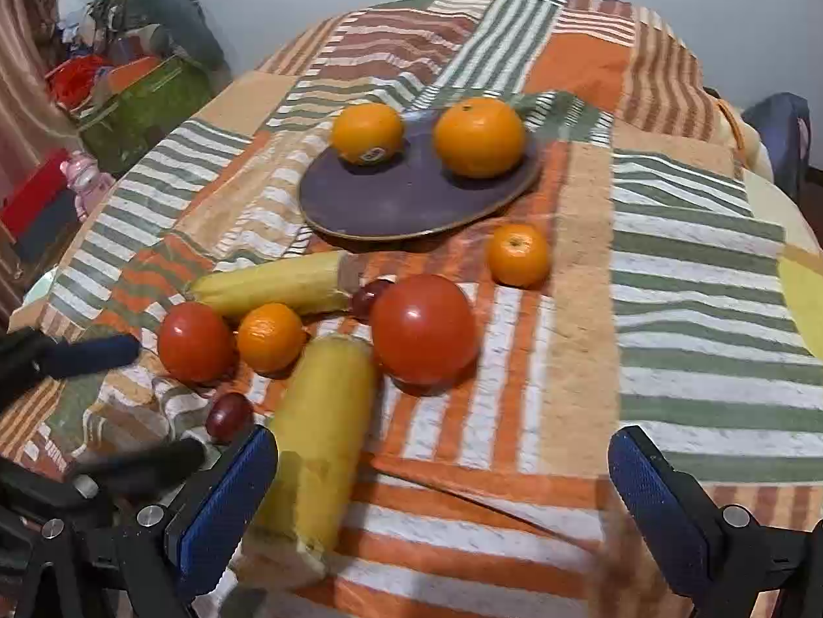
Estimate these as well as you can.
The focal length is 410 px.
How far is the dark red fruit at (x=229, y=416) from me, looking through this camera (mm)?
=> 170mm
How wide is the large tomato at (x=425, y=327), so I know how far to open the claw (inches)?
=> 1.7in
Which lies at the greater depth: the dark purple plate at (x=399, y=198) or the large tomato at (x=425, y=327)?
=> the dark purple plate
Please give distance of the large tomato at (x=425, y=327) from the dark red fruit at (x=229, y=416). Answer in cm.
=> 10.4cm
